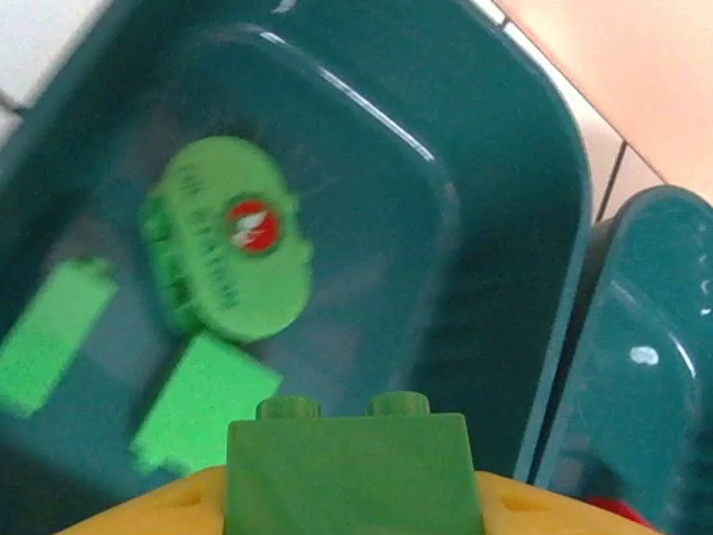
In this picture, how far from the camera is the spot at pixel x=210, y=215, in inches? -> Around 7.2 in.
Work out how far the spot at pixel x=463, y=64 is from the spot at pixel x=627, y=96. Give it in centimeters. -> Around 14.5 cm.
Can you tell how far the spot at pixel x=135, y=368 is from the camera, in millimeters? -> Around 194 mm.
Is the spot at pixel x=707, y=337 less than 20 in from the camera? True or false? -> True.
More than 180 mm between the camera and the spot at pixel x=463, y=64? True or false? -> True.
